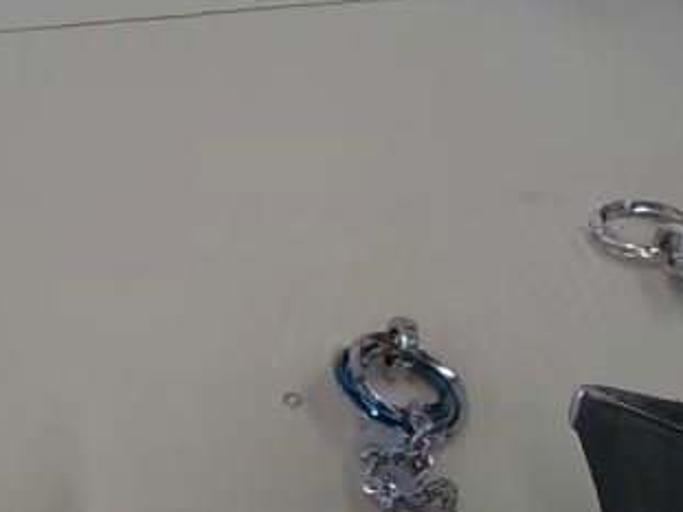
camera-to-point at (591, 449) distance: 10.3 cm.
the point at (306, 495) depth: 13.9 cm.
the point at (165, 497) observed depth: 13.6 cm.
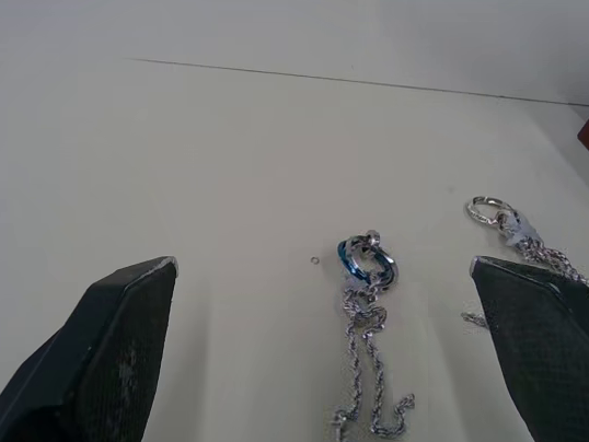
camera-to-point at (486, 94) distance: 25.9 cm.
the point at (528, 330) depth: 7.9 cm.
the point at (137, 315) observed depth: 7.5 cm.
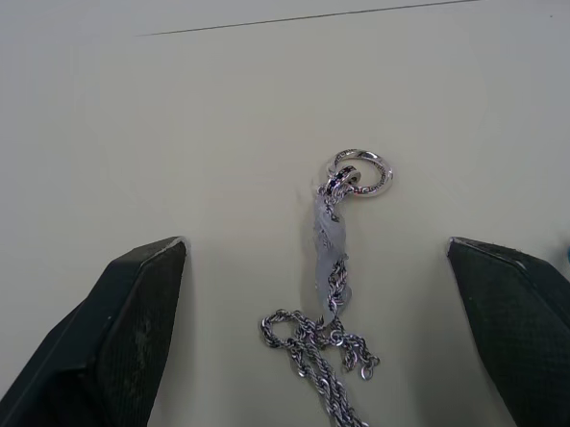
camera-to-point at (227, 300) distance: 9.8 cm.
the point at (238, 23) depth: 16.7 cm.
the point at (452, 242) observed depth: 10.1 cm.
